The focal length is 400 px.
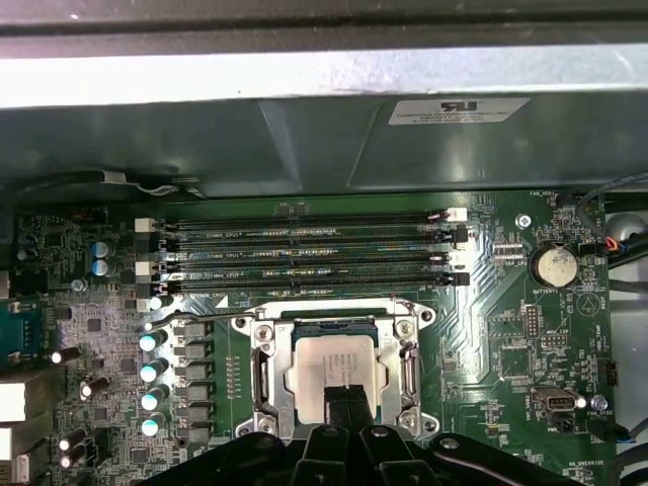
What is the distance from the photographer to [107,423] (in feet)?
0.662

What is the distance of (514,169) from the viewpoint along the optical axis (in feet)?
0.540

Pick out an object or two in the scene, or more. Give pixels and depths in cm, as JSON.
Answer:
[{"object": "round coin battery", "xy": [553, 264], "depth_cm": 20.0}, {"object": "computer case", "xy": [254, 142], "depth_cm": 12.1}, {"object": "cpu cover", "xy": [262, 371], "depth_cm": 19.9}]

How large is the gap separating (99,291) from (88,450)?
0.251 feet

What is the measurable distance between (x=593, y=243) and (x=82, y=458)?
0.915ft

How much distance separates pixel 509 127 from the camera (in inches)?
4.34

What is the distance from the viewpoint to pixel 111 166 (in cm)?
14.9

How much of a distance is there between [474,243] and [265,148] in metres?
0.127

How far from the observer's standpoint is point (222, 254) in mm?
203

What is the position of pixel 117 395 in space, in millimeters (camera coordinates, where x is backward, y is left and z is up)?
(-202, 104, -75)

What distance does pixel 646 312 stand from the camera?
0.722 feet

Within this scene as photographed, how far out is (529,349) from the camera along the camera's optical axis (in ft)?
0.671

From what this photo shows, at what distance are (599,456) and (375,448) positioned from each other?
172mm

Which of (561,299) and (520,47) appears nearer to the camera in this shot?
(520,47)

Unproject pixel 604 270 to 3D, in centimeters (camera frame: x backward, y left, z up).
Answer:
(-20.6, -14.7, -1.2)

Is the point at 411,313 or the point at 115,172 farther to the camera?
the point at 411,313

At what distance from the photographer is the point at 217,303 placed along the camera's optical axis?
204 millimetres
